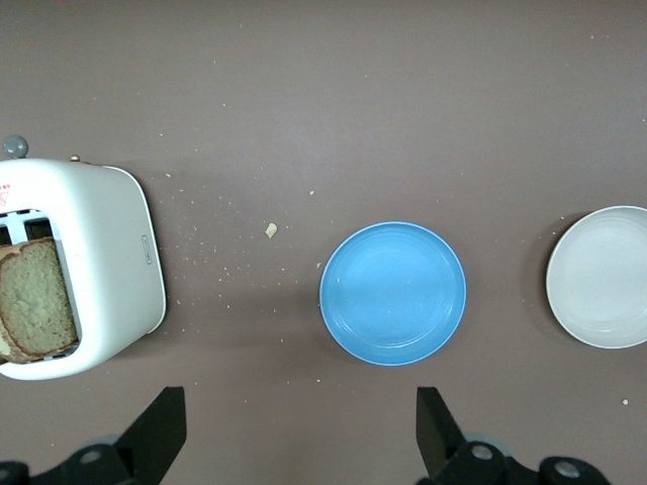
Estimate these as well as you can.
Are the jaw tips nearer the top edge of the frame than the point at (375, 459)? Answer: yes
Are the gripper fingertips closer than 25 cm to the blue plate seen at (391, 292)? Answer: no
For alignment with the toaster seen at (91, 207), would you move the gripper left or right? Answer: left
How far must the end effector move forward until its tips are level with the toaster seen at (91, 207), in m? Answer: 0.242 m
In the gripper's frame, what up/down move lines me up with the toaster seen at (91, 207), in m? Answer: up 0.082 m
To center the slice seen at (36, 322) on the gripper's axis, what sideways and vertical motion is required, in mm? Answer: left 278 mm, down 33 mm
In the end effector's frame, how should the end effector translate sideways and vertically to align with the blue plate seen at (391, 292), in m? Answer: right 0.100 m, down 0.035 m
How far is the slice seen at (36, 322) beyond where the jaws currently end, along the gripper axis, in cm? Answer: 21.9 cm
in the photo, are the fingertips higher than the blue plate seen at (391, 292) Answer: no
